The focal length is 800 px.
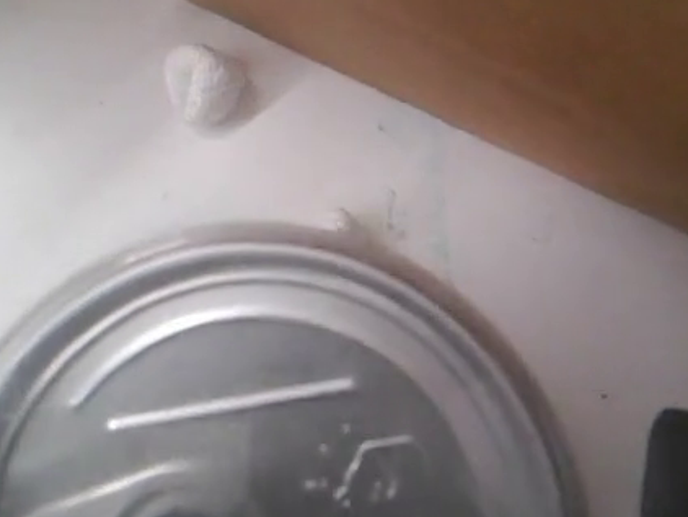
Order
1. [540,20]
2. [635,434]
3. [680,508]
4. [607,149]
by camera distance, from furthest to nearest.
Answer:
[635,434]
[607,149]
[540,20]
[680,508]

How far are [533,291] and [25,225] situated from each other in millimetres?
136

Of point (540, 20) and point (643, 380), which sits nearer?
point (540, 20)

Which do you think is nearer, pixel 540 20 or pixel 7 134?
pixel 540 20

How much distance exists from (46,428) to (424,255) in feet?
0.406

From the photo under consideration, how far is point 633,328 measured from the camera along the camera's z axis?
0.212m

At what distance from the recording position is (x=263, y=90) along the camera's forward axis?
21.9cm

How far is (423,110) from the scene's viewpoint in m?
0.217

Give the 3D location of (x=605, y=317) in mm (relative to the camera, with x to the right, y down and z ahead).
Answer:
(69, 15, 213)

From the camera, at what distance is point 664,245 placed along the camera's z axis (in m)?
0.214

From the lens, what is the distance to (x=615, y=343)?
0.695 feet

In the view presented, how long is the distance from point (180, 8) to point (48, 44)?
0.122 feet

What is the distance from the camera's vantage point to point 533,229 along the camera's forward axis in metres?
0.215

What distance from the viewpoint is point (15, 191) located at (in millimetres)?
215

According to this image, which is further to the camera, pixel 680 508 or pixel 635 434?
pixel 635 434

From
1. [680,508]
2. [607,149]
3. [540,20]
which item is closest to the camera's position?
[680,508]

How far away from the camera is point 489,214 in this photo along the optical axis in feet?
0.707

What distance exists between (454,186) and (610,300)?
0.051m

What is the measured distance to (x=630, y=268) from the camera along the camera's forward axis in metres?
0.214

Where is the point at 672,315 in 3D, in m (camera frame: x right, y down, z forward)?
(0.086, 0.015, 0.213)

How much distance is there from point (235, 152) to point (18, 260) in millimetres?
64

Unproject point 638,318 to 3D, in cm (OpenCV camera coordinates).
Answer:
(7.7, 1.6, 21.3)
